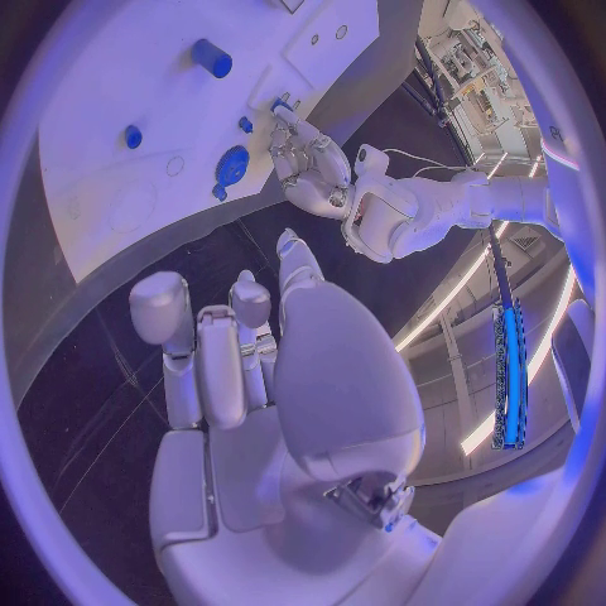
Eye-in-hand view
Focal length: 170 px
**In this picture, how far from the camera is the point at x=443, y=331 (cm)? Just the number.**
199.5

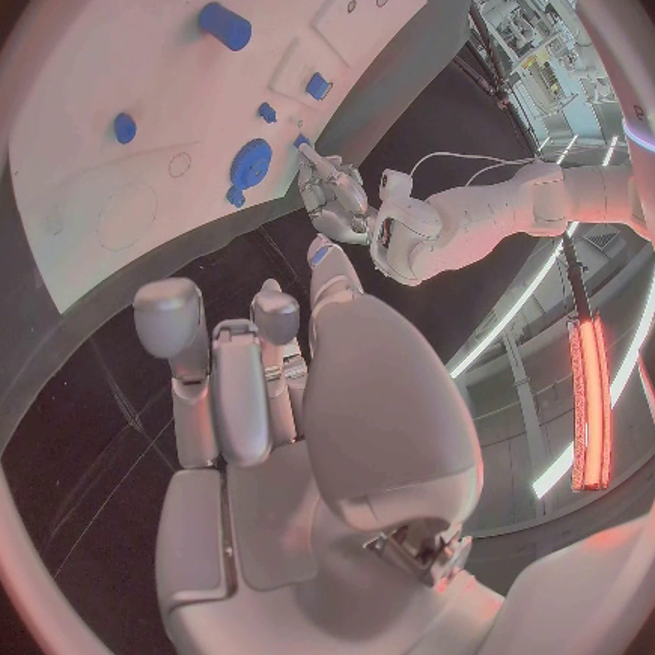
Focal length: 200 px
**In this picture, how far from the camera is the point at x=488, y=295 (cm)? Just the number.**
104.0

